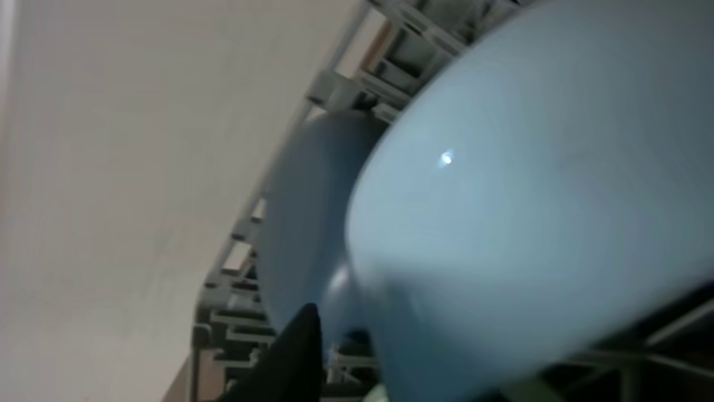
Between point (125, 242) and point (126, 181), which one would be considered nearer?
point (126, 181)

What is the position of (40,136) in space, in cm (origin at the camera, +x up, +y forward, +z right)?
(7.8, 45.0, -39.3)

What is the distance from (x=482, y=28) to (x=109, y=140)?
465mm

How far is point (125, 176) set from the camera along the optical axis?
0.508 m

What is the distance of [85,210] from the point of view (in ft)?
1.727

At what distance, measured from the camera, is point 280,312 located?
26.1 cm

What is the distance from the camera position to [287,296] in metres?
0.254

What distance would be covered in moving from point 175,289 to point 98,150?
0.307 m

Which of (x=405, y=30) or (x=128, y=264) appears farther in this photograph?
(x=128, y=264)

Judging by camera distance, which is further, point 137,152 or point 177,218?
point 177,218

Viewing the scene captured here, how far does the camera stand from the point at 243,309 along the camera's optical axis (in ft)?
1.625

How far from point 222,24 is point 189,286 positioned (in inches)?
18.75

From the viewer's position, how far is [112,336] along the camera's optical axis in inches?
28.23

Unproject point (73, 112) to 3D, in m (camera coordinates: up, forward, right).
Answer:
(0.107, 0.441, -0.345)

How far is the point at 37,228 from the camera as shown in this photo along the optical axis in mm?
528

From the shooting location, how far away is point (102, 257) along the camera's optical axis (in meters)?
0.587

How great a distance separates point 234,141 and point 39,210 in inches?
11.65
